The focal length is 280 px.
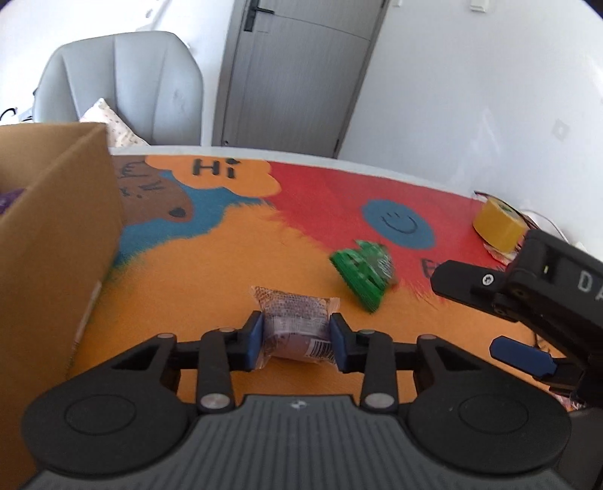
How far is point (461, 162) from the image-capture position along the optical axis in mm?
805

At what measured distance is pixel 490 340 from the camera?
19.9cm

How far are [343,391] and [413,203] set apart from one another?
0.896 ft

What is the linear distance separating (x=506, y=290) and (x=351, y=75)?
1768 mm

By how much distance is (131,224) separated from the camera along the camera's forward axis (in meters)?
0.20

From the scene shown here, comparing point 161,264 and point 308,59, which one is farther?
point 308,59

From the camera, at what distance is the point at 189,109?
24.23 inches

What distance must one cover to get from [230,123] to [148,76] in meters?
1.06

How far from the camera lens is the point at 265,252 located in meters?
0.22

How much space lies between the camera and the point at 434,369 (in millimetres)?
73

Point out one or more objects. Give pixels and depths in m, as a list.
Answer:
- grey chair (124, 83): 0.519 m
- cardboard box (56, 234): 0.088 m
- purple-brown wrapped snack (294, 323): 0.137 m
- green wrapped snack (363, 273): 0.188 m

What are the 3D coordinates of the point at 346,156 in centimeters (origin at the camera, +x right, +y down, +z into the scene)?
(31.4, -60.7, 170.0)

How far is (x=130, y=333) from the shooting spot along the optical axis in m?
0.14

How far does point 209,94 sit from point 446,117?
1.27 m

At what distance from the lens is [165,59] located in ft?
1.77

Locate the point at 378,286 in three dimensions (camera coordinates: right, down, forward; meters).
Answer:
(0.056, 0.023, 0.186)

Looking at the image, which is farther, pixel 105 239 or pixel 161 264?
pixel 161 264

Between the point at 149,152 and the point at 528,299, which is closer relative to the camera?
the point at 528,299
